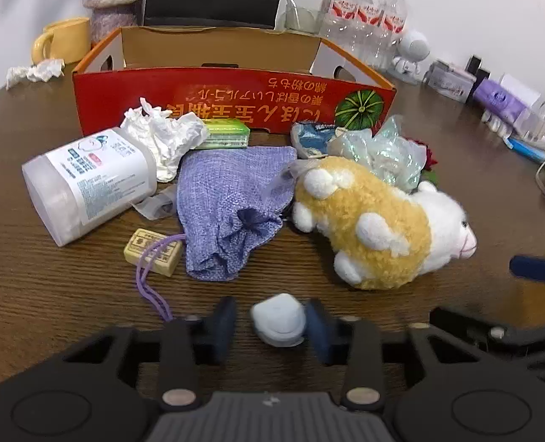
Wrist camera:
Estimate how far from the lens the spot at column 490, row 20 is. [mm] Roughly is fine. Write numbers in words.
Five hundred eighty-seven millimetres

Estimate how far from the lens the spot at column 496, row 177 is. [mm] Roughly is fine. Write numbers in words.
Three hundred ninety-two millimetres

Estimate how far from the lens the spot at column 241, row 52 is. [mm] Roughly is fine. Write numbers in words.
Four hundred fifty-one millimetres

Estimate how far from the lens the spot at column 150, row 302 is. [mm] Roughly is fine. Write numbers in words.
One hundred sixty-six millimetres

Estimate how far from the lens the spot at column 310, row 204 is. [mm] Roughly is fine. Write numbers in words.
Two hundred eight millimetres

